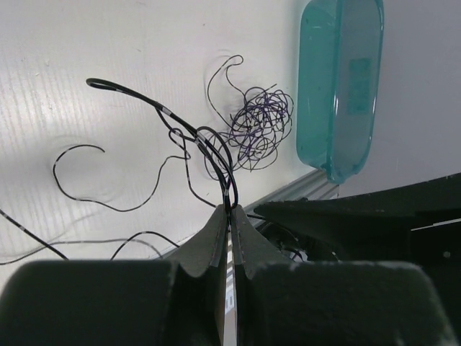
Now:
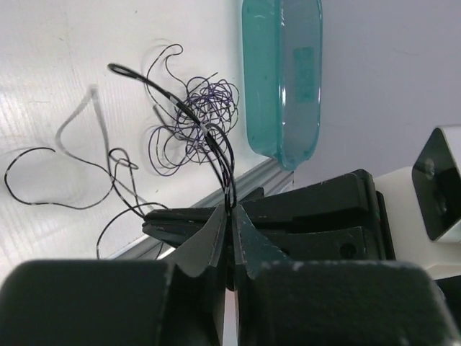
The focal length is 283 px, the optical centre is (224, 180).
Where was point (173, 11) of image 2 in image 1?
[237, 23]
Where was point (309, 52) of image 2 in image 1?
[366, 64]
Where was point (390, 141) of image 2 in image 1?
[450, 161]
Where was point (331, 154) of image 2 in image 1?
[382, 170]
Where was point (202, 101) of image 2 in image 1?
[257, 110]
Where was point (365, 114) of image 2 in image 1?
[423, 131]
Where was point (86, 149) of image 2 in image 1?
[150, 150]
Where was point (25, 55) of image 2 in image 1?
[109, 65]
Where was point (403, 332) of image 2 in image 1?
on the gripper
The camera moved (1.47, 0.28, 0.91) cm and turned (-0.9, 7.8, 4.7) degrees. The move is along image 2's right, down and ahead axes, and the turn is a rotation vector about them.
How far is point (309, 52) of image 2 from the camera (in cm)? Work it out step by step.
Same point in image 1: (366, 64)
Lens distortion: too large to triangulate
Depth ~ 67.0 cm
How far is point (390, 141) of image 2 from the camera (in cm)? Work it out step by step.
Same point in image 1: (450, 161)
Lens distortion: too large to triangulate
Depth ~ 67.3 cm
